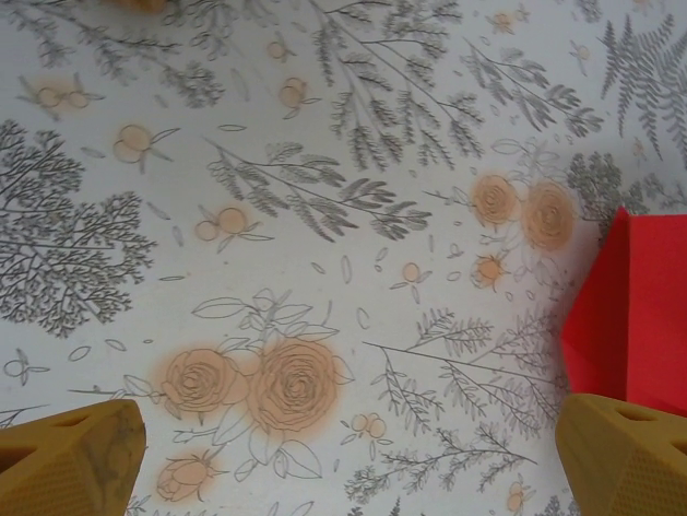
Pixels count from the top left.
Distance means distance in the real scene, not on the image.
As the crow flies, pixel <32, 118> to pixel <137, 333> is 8.6 cm.
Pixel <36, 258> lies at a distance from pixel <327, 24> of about 15.4 cm.
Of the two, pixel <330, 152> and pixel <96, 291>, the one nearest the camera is pixel <96, 291>.
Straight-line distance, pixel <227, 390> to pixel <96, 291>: 6.5 cm.
